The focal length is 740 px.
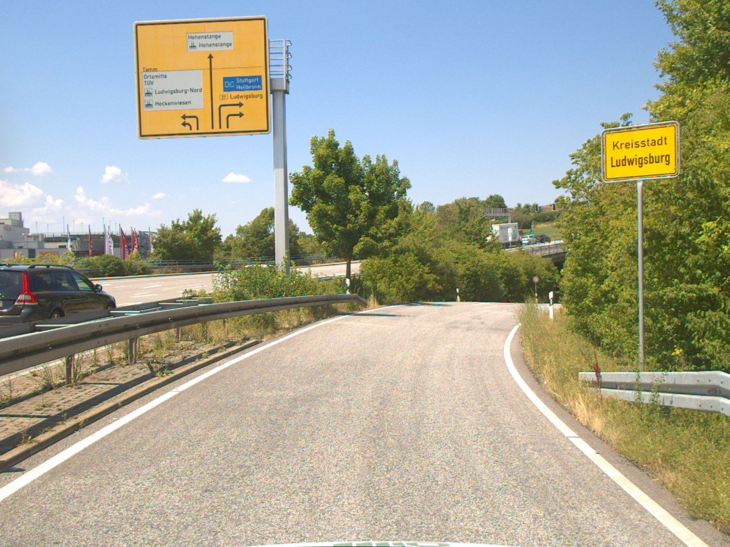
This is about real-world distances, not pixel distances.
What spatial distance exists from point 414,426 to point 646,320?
3899mm

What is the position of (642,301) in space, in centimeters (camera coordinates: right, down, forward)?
(402, 39, 1076)

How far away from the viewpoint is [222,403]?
27.4 ft

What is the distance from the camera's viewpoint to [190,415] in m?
7.65

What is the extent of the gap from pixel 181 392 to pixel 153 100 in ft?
53.5

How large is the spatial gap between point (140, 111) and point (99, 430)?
18087 millimetres

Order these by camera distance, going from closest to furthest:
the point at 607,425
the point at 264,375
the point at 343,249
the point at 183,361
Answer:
1. the point at 607,425
2. the point at 264,375
3. the point at 183,361
4. the point at 343,249

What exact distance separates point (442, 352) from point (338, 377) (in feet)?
14.1

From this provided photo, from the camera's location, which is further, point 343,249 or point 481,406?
point 343,249

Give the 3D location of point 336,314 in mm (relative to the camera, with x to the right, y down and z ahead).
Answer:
(-950, 1322, 24760)

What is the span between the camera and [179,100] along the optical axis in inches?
911

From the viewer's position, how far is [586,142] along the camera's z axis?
722 inches

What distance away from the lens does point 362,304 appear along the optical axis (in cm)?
2951

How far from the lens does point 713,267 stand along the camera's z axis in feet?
31.7

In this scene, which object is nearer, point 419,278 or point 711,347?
point 711,347

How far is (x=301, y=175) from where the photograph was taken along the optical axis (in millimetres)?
34343

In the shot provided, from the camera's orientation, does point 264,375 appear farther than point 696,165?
Yes

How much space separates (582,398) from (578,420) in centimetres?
69

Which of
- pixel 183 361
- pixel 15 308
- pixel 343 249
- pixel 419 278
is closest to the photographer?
pixel 183 361

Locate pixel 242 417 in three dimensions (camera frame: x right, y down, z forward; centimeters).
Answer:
(-128, 143, 767)

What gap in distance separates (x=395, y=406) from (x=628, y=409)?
2495 mm

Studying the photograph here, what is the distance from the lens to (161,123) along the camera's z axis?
23.3 metres

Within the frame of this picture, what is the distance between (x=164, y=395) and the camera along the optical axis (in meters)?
8.62
